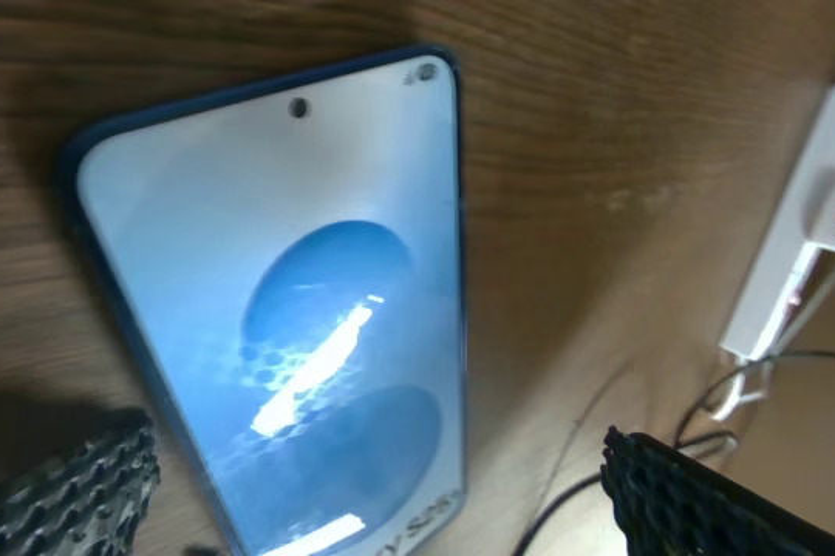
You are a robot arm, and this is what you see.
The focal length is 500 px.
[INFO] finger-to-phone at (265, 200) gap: 5.2 centimetres.
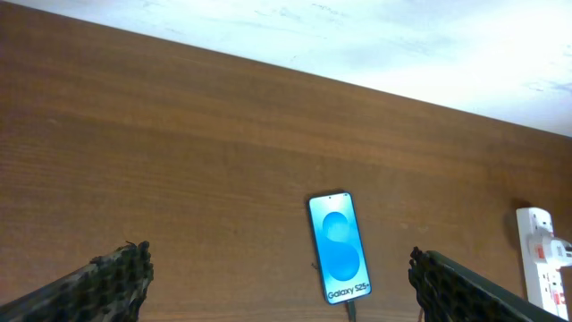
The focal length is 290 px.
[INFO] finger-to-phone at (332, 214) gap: 37.1 centimetres.
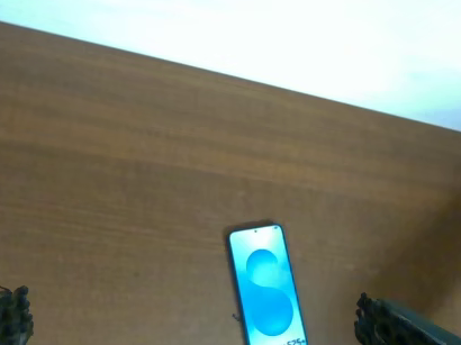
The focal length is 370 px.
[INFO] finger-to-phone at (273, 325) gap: 37.7 centimetres.
